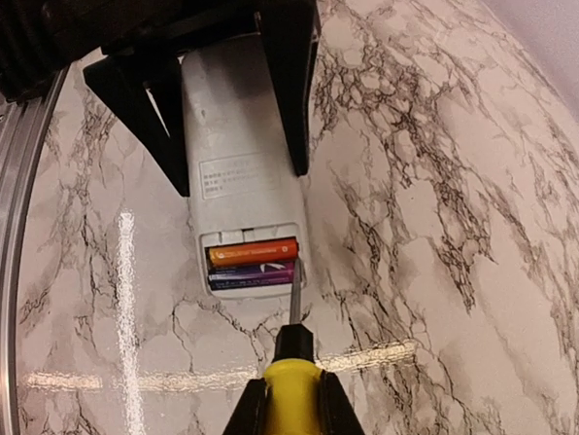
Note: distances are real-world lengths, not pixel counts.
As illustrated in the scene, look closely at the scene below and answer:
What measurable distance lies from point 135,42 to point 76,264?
19.8 cm

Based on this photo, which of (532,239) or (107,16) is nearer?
(107,16)

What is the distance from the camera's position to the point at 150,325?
8.82 inches

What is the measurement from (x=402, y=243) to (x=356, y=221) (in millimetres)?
43

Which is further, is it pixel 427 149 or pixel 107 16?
pixel 427 149

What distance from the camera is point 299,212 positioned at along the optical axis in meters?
0.15

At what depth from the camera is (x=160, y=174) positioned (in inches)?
10.95

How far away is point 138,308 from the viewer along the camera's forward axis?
229 mm

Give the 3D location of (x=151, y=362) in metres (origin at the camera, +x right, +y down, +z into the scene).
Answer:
(-0.100, 0.104, 0.213)

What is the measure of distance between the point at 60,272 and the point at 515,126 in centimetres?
50.6

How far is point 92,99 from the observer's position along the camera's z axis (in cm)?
31.6

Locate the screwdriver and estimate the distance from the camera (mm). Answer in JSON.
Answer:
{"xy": [291, 409], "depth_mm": 78}

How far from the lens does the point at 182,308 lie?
231 millimetres

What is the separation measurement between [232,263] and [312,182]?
143 millimetres

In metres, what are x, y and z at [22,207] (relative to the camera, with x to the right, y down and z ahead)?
(-0.261, -0.010, 0.256)

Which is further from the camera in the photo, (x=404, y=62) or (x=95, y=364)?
(x=404, y=62)

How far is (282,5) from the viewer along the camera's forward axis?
0.331 feet

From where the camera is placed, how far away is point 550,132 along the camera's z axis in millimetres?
342
